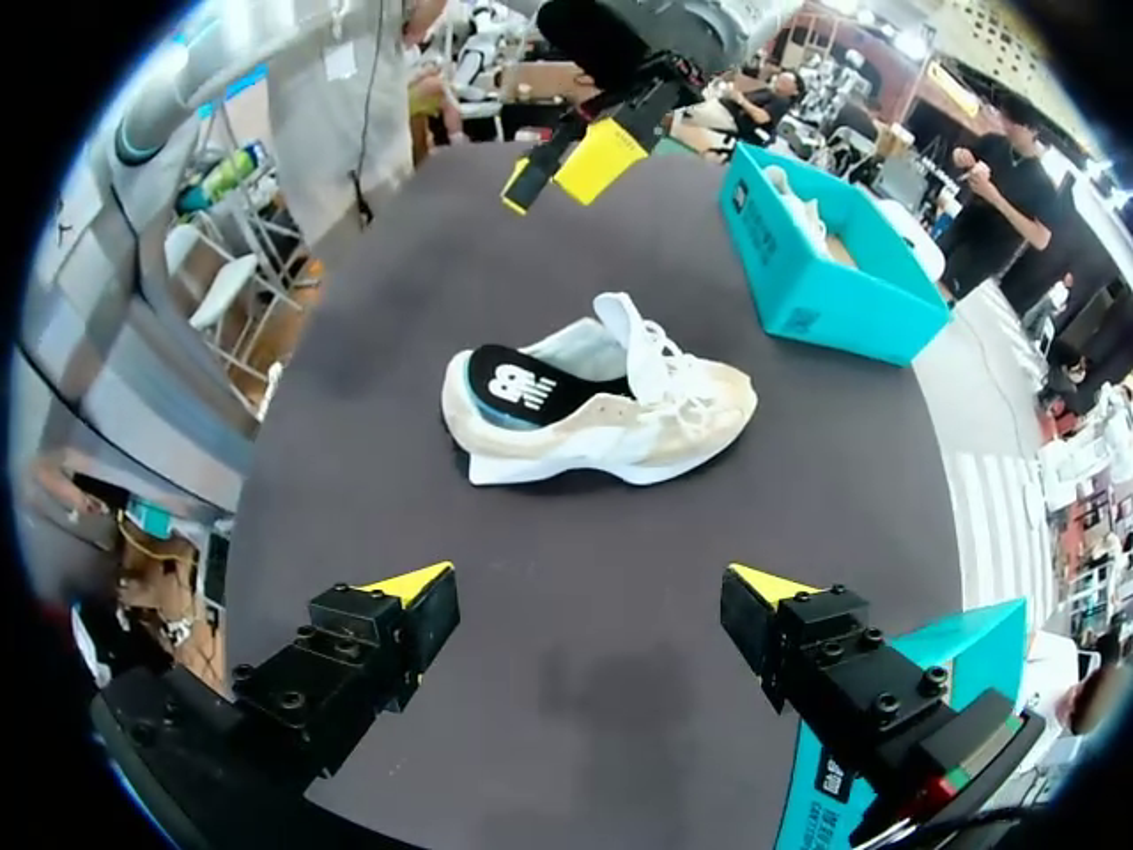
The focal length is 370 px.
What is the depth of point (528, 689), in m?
0.26
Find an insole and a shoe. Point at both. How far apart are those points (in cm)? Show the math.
Insole: pixel (526, 381), depth ≈ 28.2 cm
Shoe: pixel (602, 417), depth ≈ 26.0 cm
Offset in the image plane ≈ 6.4 cm
Depth offset = 28.2 − 26.0 = 2.2 cm
Total distance = √(offset in the image plane² + depth offset²) = √(6.4² + 2.2²) = 6.8 cm
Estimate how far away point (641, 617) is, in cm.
29.6
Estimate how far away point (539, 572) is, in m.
0.31
